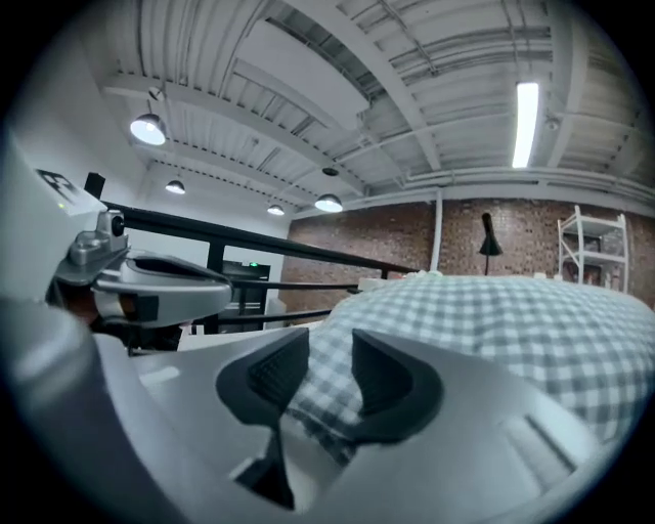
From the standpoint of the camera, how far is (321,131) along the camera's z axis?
2.203 m

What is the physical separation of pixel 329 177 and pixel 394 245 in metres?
2.357

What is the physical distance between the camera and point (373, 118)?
1.734m

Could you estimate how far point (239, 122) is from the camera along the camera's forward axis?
5.778 ft

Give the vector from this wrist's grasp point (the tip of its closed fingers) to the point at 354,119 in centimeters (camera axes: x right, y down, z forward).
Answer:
(31.7, -172.2, 141.4)

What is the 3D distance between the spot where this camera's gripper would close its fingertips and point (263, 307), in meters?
7.789

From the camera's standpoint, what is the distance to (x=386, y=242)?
3.273 m

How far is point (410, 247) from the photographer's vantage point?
2.845 m

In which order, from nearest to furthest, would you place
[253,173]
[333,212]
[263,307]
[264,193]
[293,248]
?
[293,248]
[253,173]
[333,212]
[264,193]
[263,307]

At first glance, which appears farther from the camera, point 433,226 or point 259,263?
point 259,263

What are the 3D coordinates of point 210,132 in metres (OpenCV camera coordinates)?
(-2.439, -2.530, 2.195)

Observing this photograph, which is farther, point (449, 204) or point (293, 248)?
point (449, 204)

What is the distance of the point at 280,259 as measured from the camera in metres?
6.730

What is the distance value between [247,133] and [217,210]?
339.9 centimetres

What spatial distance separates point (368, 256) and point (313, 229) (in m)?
2.523

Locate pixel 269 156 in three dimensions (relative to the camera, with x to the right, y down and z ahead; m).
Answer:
(-1.377, -2.308, 3.103)

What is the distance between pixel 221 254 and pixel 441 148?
3172 millimetres

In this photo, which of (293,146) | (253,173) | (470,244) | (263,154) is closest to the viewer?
(470,244)

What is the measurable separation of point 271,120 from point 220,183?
389.5cm

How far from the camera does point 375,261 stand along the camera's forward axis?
52.14 inches

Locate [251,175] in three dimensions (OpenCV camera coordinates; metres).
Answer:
(-2.127, -2.190, 3.701)

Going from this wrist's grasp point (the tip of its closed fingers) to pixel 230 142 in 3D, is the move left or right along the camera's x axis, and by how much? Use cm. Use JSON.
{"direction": "left", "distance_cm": 213.7}

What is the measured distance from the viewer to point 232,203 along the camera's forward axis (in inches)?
196.11

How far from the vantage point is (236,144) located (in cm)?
267.7

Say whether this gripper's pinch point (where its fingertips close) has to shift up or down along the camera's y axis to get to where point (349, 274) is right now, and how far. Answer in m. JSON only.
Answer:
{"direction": "down", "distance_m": 0.438}

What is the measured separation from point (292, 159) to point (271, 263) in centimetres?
447.3
